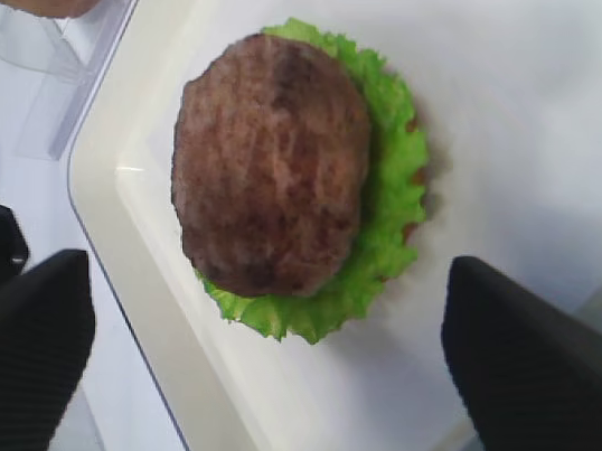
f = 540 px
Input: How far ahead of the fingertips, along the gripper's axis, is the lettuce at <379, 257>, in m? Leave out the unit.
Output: 0.042
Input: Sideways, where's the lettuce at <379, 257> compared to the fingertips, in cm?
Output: 3.2 right
